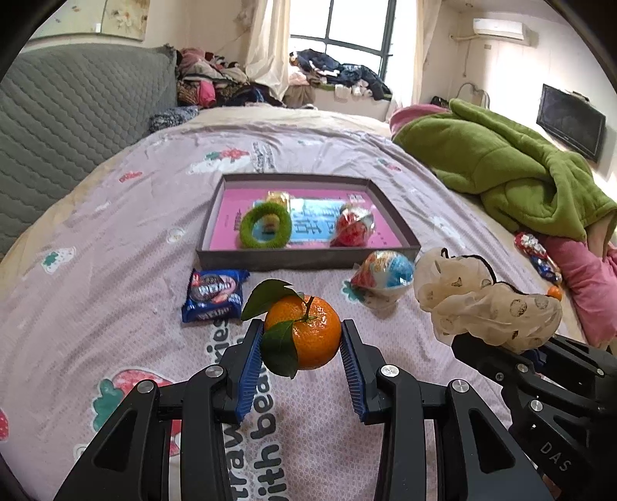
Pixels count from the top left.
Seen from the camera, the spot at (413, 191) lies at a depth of 20.1 inches.
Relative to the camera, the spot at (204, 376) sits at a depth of 2.9 inches.
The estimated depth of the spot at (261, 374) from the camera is 7.5 inches.
